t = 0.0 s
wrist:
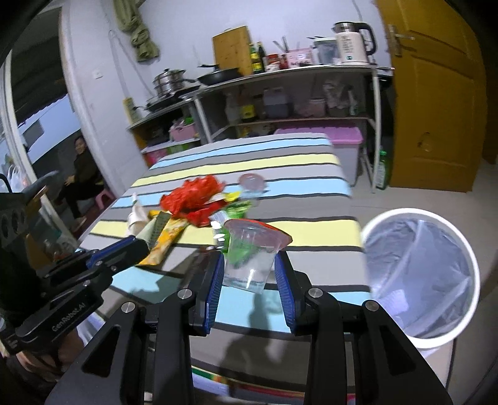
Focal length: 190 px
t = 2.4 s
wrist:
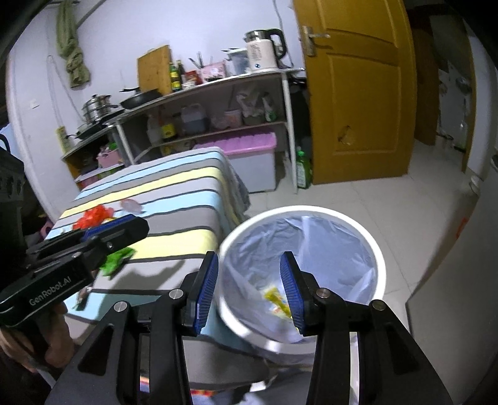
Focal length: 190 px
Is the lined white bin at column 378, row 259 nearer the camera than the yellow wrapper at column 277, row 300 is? yes
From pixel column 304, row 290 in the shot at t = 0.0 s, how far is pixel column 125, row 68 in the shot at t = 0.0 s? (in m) approximately 1.895 meters
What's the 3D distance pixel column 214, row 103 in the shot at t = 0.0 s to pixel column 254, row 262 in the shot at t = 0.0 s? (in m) approximately 1.336 meters
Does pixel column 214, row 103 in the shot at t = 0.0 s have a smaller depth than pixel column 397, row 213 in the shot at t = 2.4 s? no
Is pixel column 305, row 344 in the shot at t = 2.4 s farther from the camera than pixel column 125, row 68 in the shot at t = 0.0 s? no
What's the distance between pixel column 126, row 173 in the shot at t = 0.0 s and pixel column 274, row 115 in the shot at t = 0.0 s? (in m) approximately 1.242 meters
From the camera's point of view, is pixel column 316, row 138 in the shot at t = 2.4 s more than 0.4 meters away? yes
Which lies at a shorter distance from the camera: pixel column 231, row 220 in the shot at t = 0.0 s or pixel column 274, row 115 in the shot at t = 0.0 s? pixel column 231, row 220 in the shot at t = 0.0 s
